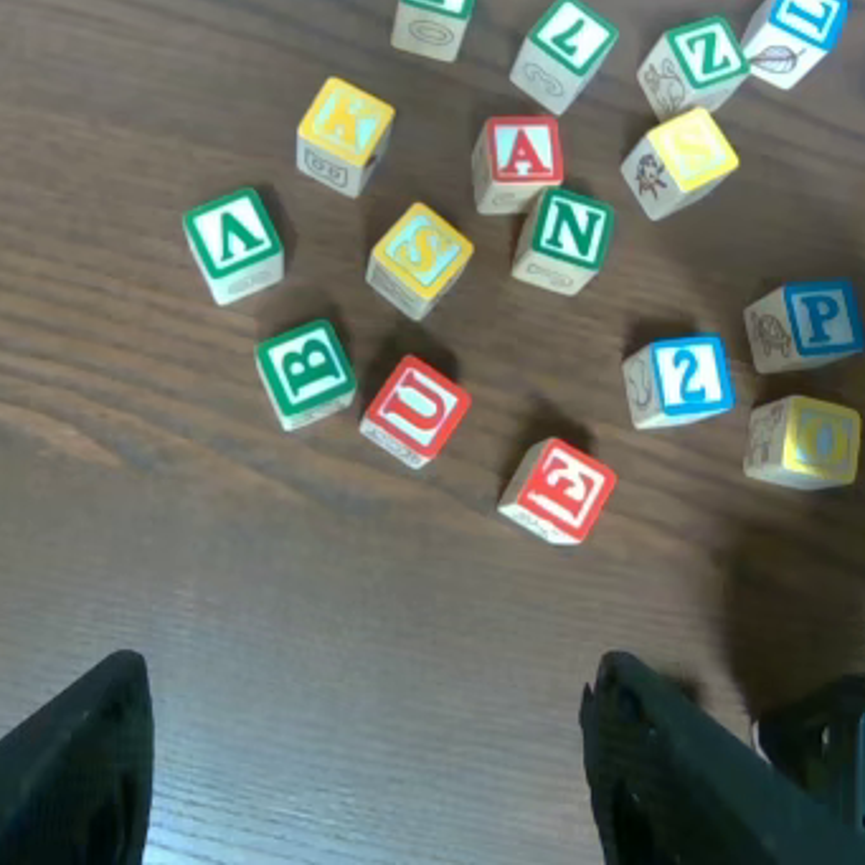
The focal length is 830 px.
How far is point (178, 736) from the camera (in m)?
0.31
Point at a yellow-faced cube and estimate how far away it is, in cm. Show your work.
Position in the image: (802, 429)
Edges: (797, 489), (811, 398)
Apparent span = √((811 − 797)² + (489 − 398)²) = 92 px
Real span ≈ 3.6 cm
Distance from the camera = focal length × real span ÷ apparent span = 830 × 3.6 ÷ 92 = 32.5 cm
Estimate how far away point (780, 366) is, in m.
0.34
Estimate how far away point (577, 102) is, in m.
0.37
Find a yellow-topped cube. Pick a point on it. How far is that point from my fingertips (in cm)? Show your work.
Where the fingertips would meet: at (353, 701), depth ≈ 9.5 cm
Yellow-topped cube: at (419, 254), depth ≈ 31.9 cm
Forward = object depth − fingertip depth = 31.9 − 9.5 = 22.4 cm
Right of the fingertips ≈ 2.3 cm
Down from the fingertips ≈ -9.3 cm
Total distance = √(forward² + right² + down²) = √(22.4² + 2.3² + (-9.3)²) = 24.4 cm
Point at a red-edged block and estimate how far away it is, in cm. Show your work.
Position in the image: (419, 407)
Edges: (390, 450), (442, 375)
Apparent span = √((442 − 390)² + (450 − 375)²) = 91 px
Real span ≈ 3.4 cm
Distance from the camera = focal length × real span ÷ apparent span = 830 × 3.4 ÷ 91 = 31.0 cm
